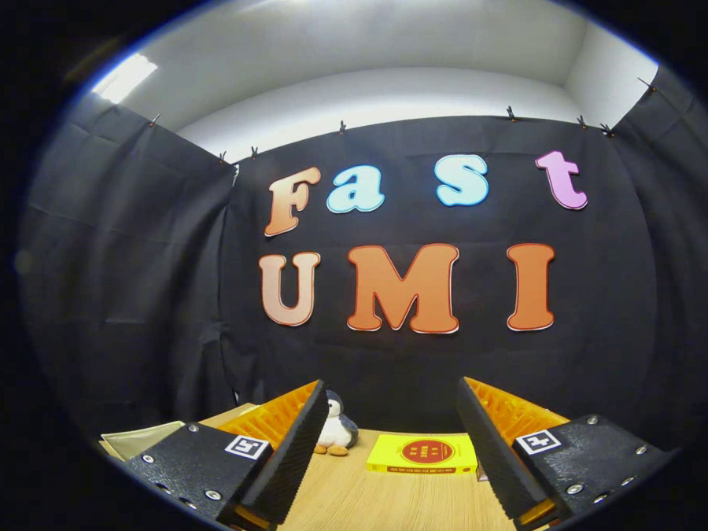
depth at the small penguin plush toy located at (336, 430) (mm):
520
lens-to-surface at (322, 351) distance (mm):
878
the yellow flat box located at (422, 454) observed depth (mm):
425
front-most of the surface at (357, 101), the surface at (422, 223):
surface at (422, 223)
the surface at (377, 208) depth (from camera) (mm):
900
camera-to-surface at (556, 152) distance (mm):
672
